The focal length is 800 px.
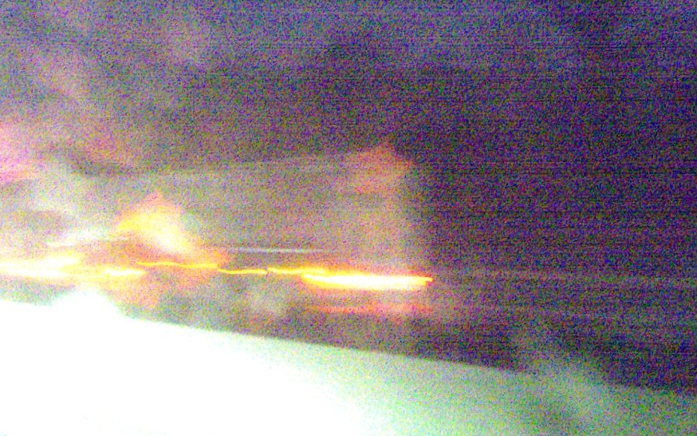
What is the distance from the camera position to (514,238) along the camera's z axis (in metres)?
42.6

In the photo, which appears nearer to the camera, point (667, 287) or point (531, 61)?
point (667, 287)

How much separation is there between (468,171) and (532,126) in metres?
19.9

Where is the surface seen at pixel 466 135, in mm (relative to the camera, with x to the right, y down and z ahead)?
(6491, -4370, 42767)

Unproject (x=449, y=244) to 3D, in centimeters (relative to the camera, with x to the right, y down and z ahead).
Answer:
(287, 73, 2211)

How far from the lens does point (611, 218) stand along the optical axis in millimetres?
39785

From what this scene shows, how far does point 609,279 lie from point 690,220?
7.79 metres

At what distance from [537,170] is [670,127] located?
13898 mm

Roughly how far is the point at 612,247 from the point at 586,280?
6.47m

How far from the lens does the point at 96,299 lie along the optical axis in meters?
9.08

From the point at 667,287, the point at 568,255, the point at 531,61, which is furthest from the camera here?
the point at 531,61

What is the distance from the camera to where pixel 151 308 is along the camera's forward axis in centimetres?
789

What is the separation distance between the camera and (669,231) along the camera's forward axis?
3667 cm

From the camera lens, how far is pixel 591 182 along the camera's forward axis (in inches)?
2121

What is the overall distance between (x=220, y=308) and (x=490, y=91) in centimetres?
4176

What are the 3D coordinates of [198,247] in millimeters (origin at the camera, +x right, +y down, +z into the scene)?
(-4863, 940, 26827)

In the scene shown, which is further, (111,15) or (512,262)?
(512,262)

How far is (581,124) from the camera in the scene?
4403 cm

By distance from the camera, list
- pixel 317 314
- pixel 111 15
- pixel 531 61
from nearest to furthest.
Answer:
pixel 111 15, pixel 317 314, pixel 531 61

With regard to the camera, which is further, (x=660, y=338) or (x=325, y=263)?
(x=325, y=263)

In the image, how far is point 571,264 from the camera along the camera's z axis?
123 feet

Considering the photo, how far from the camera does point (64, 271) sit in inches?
389

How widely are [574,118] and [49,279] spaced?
1880 inches
